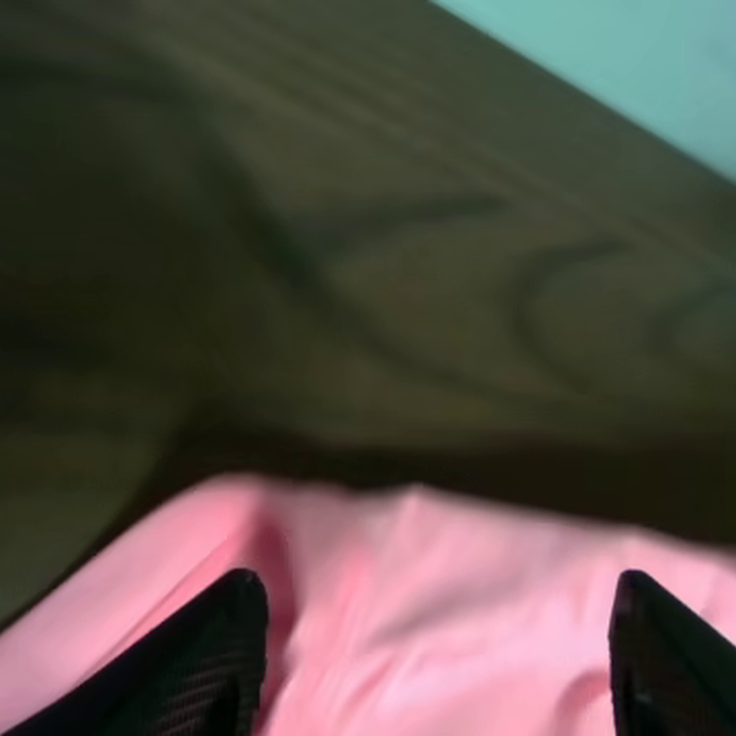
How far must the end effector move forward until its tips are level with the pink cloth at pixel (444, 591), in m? 0.069 m
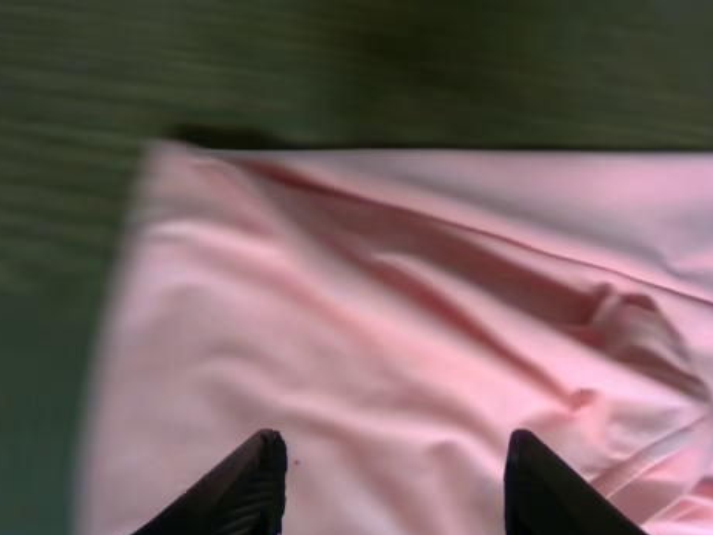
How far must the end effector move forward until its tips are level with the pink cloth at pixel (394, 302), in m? 0.126 m
